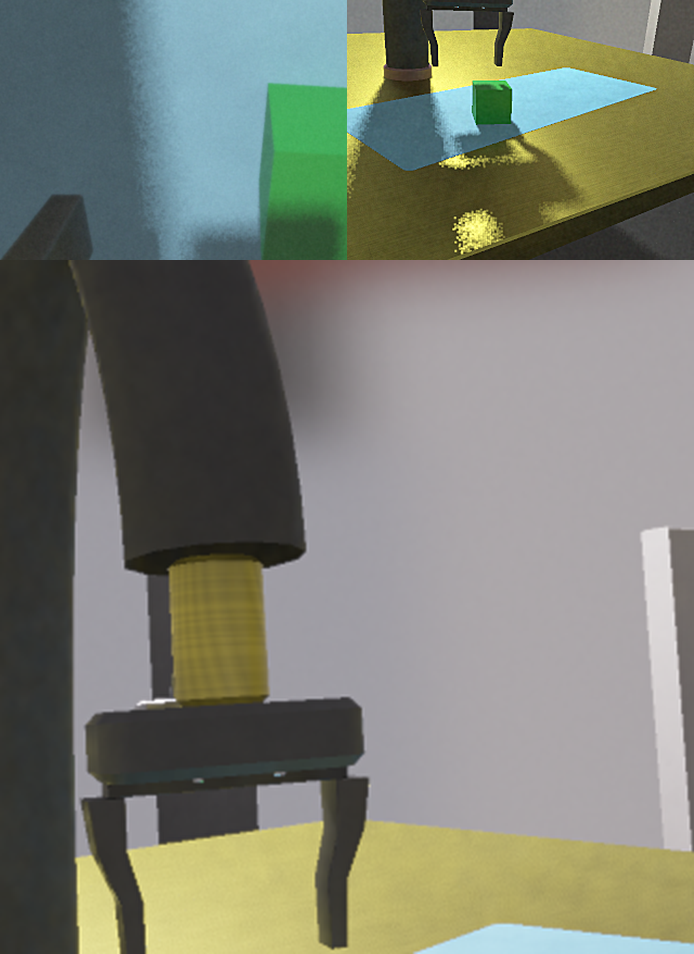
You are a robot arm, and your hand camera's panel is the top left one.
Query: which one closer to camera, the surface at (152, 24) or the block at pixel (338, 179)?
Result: block at pixel (338, 179)
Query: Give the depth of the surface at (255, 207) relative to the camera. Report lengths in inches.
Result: 8
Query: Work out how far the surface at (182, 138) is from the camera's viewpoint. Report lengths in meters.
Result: 0.18
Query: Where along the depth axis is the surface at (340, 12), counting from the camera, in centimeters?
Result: 14
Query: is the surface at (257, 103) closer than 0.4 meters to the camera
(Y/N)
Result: Y.
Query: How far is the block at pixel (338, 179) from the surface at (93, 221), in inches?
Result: 5
